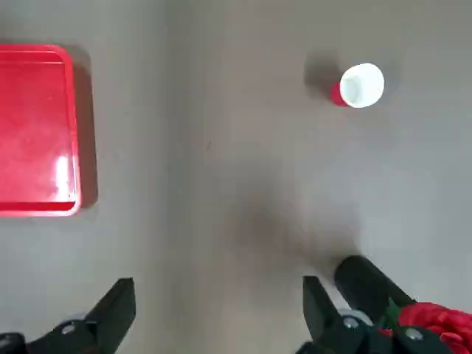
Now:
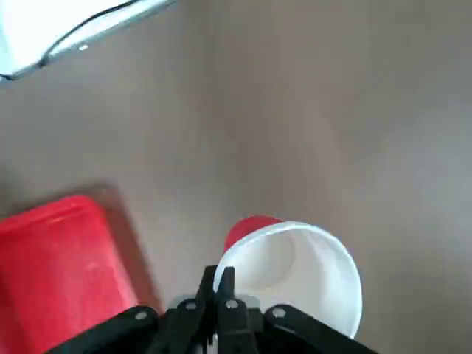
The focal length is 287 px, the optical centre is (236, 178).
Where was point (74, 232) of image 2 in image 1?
[40, 75]
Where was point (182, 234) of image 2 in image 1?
[123, 101]
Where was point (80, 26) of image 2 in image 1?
out of view
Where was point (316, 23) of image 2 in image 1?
[248, 0]
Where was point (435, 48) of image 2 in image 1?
[304, 42]
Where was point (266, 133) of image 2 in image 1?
[199, 54]
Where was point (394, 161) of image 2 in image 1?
[265, 97]
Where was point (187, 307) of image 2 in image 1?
on the gripper
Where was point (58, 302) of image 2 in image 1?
[7, 124]
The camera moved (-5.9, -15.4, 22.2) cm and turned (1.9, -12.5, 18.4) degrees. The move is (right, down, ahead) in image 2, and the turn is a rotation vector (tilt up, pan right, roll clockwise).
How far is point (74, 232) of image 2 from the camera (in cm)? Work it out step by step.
Same point in image 1: (40, 75)
Lens distortion: small
With the camera's turn undone = (40, 75) rotated by (-1.9, 12.5, -18.4) degrees = (104, 146)
Disparity in y = 146 - 232 = -86 px
Pixels from centre = 146 - 178 = -32 px
Depth = (focal length · move down - pixels from centre · move ahead) / disparity = (287 · (-15.4) - (-32) · 22.2) / (-86) = (-4419.8 - (-710.4)) / (-86) = -3709.4 / (-86) = 43.1 cm
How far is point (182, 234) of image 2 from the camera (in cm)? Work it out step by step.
Same point in image 1: (123, 101)
Lens distortion: small
With the camera's turn undone = (123, 101) rotated by (-1.9, 12.5, -18.4) degrees = (175, 143)
Disparity in y = 143 - 234 = -91 px
Pixels from centre = 143 - 178 = -35 px
Depth = (focal length · move down - pixels from centre · move ahead) / disparity = (287 · (-15.4) - (-35) · 22.2) / (-91) = (-4419.8 - (-777)) / (-91) = -3642.8 / (-91) = 40.0 cm
